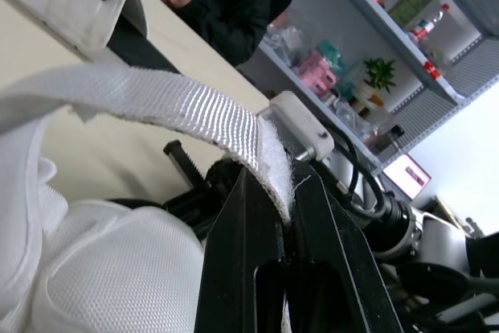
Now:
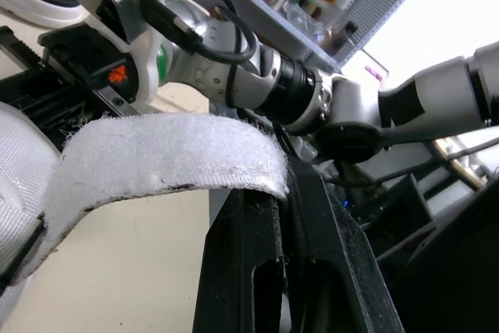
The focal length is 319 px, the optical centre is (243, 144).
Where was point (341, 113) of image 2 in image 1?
[428, 252]
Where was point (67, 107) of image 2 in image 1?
hidden
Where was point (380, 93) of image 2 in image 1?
[467, 239]
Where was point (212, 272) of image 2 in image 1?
on the gripper
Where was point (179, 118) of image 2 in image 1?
moved
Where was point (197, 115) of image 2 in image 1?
moved
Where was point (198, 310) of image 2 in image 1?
on the gripper
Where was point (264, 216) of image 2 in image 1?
on the gripper
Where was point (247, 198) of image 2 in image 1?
on the gripper
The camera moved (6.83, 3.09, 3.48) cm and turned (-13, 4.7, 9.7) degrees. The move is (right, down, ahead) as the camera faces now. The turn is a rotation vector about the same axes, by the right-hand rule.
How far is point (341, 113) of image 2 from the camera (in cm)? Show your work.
In image 1: (428, 252)
Lens distortion: small
Without the rotation = (428, 252) rotated by (13, -4.7, -9.7) degrees = (397, 146)
Parallax in x = 397 - 341 = 56 px
Pixels from centre = 397 - 243 = 154 px
Depth = (focal length * move right - pixels from centre * move ahead) / parallax = (319 * 6.83 - 154 * 3.48) / 56 = (2178.77 - 535.92) / 56 = 1642.85 / 56 = 29.3 cm
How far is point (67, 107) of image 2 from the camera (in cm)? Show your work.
In image 1: hidden, so can't triangulate
Depth by eye: about 16.9 cm
